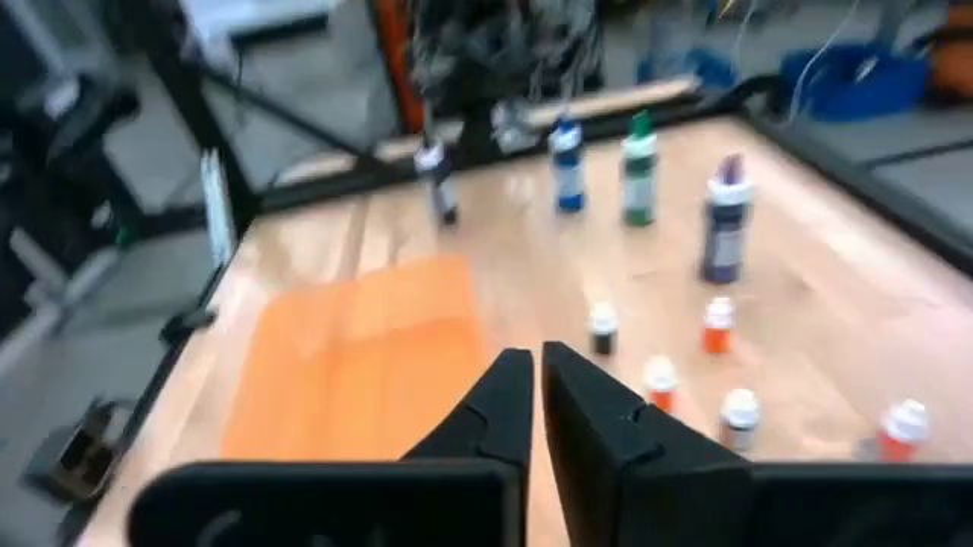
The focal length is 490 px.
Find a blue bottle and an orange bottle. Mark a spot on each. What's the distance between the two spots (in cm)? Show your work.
Blue bottle: pixel (732, 189), depth ≈ 39.2 cm
Orange bottle: pixel (718, 324), depth ≈ 37.0 cm
Difference in the image plane ≈ 10.9 cm
Depth difference = 39.2 − 37.0 = 2.2 cm
Straight-line distance = √(difference in the image plane² + depth difference²) = √(10.9² + 2.2²) = 11.1 cm
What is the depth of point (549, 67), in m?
0.54
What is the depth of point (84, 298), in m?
2.30
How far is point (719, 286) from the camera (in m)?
0.44
